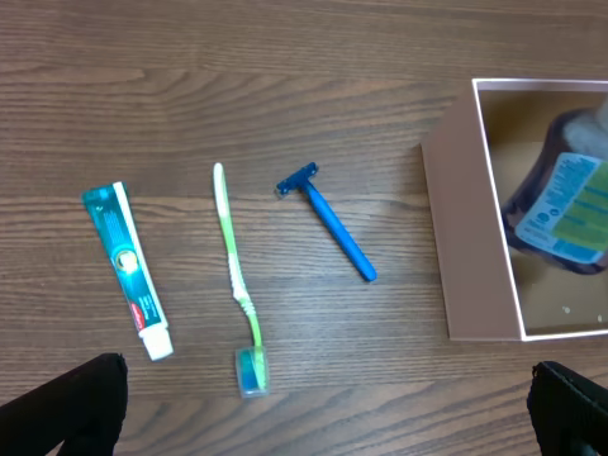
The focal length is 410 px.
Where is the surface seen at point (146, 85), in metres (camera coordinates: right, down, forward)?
(-0.140, -0.127, 0.376)

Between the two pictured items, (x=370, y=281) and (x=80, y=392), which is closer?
(x=80, y=392)

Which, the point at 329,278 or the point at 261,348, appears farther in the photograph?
the point at 329,278

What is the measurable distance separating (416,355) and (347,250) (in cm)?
10.4

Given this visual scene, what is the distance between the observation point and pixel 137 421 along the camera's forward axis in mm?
306

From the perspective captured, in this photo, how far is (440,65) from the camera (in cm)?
41.5

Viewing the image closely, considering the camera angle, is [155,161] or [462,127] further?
[155,161]

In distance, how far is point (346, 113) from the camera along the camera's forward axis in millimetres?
389

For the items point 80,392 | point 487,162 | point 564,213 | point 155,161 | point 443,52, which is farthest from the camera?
point 443,52

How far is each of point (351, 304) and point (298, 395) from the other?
83 millimetres

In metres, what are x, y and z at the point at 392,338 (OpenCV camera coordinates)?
(0.074, 0.092, 0.338)

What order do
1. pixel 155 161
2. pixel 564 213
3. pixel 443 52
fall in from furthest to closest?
pixel 443 52
pixel 155 161
pixel 564 213

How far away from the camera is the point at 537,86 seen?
308mm

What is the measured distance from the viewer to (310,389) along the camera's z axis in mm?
322

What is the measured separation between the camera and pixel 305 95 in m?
0.390

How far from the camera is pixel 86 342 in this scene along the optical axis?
31.6 cm

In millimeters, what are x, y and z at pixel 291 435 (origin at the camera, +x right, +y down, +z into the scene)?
(-9, 158, 312)

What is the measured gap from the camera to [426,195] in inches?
14.74

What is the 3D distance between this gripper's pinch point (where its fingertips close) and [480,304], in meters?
0.223

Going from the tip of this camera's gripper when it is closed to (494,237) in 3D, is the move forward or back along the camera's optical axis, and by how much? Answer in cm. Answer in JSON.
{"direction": "forward", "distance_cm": 16.9}

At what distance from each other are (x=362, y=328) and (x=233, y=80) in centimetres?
25.2

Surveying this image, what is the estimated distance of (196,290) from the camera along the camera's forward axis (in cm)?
33.3

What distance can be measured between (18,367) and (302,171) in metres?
0.258

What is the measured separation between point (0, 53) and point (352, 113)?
0.312 m

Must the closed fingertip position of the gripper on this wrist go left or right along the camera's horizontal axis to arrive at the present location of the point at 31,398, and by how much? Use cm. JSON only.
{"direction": "left", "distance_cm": 5.2}

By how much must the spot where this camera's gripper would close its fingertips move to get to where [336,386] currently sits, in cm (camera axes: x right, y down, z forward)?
(2.1, 9.2, 22.9)

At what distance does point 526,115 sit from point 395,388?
0.847 feet
